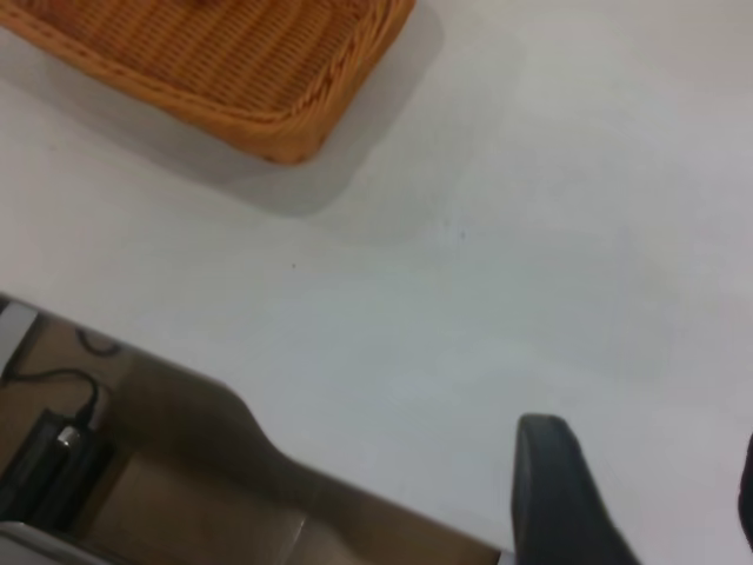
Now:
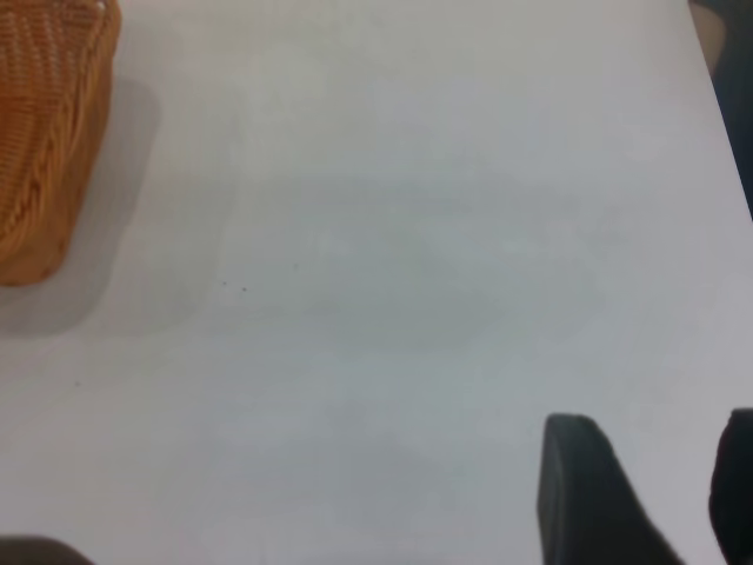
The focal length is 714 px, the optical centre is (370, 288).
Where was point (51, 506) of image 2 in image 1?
[241, 361]
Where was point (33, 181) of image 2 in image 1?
[327, 74]
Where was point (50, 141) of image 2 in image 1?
[352, 42]
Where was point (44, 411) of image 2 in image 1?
[260, 278]
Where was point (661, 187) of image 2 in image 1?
out of view
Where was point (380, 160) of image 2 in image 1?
[640, 154]
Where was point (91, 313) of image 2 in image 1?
[324, 208]
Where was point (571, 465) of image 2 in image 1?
on the gripper
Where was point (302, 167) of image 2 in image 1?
[559, 137]
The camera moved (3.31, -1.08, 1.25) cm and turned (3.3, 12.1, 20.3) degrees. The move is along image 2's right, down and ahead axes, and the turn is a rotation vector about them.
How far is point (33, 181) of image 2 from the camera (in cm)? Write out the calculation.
In image 1: (327, 74)
Lens distortion: small
Without the rotation = (327, 74) rotated by (-3.3, -12.1, -20.3) degrees = (108, 165)
Disparity in x = 108 - 33 = 75 px
Pixels from centre = 108 - 370 = -262 px
Depth = (focal length * move right - pixels from centre * move ahead) / disparity = (714 * 3.31 - (-262) * 1.25) / 75 = (2363.34 - (-327.5)) / 75 = 2690.84 / 75 = 35.9 cm
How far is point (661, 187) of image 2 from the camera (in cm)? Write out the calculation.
In image 1: out of view, so can't triangulate
Depth ≈ 50.5 cm
